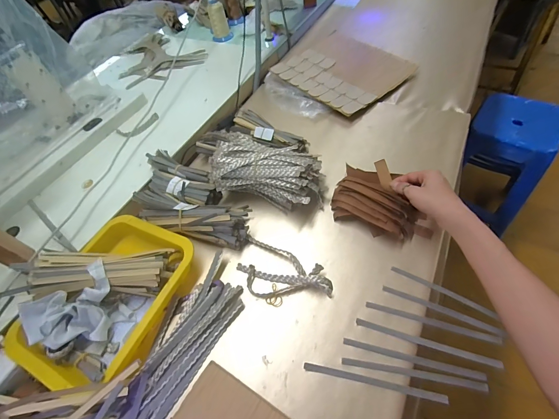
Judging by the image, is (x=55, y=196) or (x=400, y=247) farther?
(x=55, y=196)

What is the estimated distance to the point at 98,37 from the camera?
3.313ft

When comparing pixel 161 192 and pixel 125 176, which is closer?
pixel 161 192

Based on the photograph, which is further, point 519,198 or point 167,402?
point 519,198

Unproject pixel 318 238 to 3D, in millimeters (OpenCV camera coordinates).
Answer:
(67, 50, 505)

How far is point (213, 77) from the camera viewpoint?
31.16 inches

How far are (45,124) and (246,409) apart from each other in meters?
0.778

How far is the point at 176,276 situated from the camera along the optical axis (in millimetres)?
452

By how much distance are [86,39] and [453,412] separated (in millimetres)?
1711

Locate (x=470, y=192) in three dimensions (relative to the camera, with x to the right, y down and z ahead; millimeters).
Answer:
(874, -78, 1336)

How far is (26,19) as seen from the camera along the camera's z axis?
23.17 inches

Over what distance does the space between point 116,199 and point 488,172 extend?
4.677 feet

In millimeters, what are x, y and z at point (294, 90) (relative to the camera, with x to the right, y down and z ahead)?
(36, -292, 716)

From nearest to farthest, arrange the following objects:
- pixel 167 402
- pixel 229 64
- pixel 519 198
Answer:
pixel 167 402 < pixel 229 64 < pixel 519 198

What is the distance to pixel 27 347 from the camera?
1.334ft

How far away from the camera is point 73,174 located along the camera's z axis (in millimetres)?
628

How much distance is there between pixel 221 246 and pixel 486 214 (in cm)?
111.1

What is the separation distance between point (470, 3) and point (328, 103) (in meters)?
0.714

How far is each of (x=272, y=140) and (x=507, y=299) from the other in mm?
480

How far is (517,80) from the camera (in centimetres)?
152.8

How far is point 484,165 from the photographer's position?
1285 millimetres

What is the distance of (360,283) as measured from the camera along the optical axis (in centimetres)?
44.6

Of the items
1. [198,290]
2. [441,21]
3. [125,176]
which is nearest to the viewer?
[198,290]
